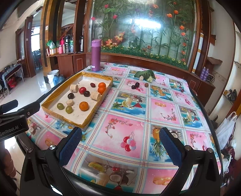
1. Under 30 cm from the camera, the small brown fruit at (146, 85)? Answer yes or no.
no
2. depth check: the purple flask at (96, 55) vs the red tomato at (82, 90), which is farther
The more distant is the purple flask.
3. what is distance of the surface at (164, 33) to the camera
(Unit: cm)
The depth is 100.2 cm.
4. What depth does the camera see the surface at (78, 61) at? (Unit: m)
I'd say 1.397 m.
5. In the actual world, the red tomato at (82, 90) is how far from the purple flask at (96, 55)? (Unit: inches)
approx 12.0 in
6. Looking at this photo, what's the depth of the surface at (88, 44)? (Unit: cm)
It's about 130.6 cm away.
